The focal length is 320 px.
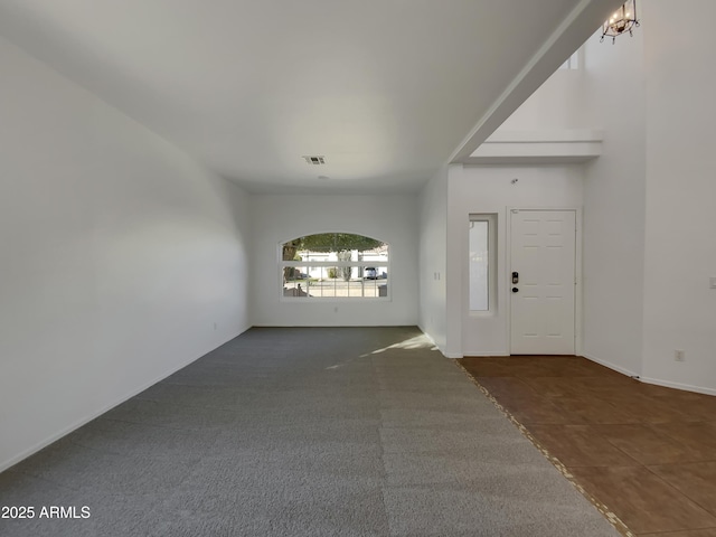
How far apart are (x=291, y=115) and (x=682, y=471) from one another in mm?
3792

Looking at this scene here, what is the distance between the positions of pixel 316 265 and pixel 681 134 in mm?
5416

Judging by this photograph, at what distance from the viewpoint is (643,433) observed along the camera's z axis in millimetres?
2389

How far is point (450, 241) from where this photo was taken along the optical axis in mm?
4141

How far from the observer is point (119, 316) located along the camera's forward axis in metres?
2.88

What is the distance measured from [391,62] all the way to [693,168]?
3247 millimetres

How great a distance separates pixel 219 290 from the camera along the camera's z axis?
4898mm

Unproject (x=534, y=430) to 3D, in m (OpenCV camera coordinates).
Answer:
(1.35, 1.23, 2.44)

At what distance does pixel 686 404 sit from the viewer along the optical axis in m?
2.87

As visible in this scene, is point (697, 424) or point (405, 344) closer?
point (697, 424)

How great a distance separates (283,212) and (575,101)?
5.05 metres

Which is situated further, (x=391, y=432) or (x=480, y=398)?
(x=480, y=398)

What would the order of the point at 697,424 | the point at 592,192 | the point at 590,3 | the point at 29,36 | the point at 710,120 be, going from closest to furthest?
the point at 590,3 → the point at 29,36 → the point at 697,424 → the point at 710,120 → the point at 592,192

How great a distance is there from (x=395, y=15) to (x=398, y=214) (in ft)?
15.4

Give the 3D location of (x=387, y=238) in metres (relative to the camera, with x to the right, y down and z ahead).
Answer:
(0.59, -0.59, 6.36)

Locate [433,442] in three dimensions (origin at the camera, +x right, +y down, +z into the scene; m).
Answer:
(0.53, 1.22, 2.24)

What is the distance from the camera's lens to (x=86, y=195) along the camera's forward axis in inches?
101

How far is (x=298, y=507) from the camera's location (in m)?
1.64

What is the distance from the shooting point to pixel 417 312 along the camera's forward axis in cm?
634

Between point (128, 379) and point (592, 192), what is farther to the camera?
point (592, 192)

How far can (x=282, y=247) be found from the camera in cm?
649

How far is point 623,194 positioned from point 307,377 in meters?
4.15

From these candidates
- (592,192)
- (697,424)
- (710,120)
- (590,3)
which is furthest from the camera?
(592,192)
